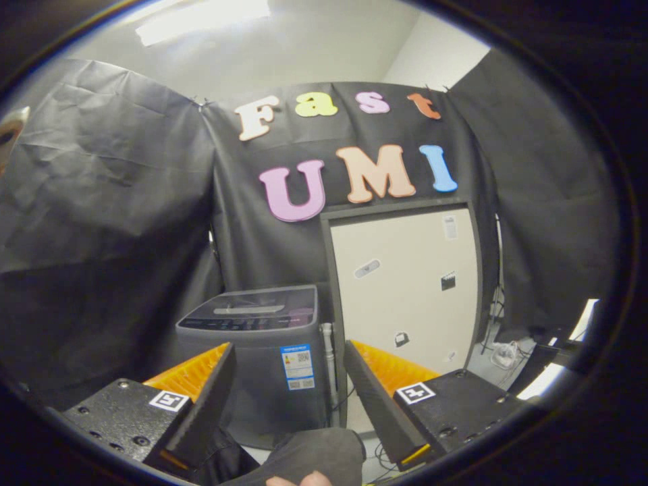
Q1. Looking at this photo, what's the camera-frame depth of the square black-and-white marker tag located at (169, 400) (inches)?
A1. 1.9 inches.

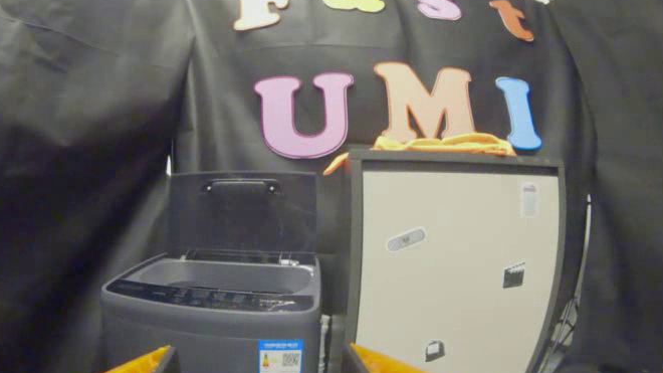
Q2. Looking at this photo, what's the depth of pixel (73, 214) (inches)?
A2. 20.1 inches.

